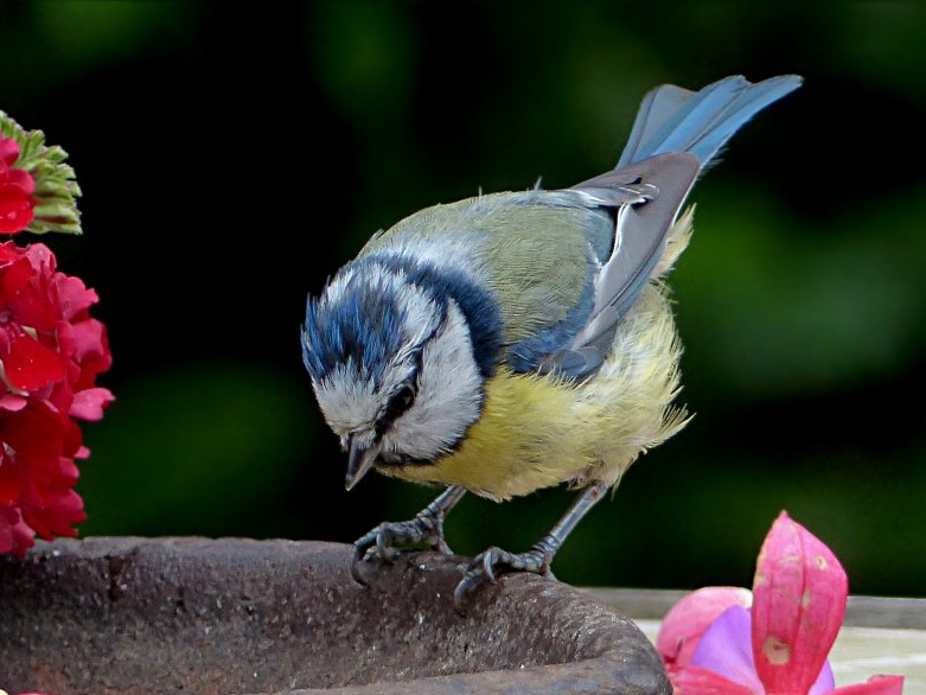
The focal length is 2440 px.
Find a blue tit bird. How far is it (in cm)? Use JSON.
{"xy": [522, 331], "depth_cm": 43.4}
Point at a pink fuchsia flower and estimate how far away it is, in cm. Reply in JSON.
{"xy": [783, 664], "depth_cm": 35.7}
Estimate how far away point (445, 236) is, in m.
0.444
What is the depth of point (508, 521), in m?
0.569
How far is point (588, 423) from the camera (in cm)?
43.2
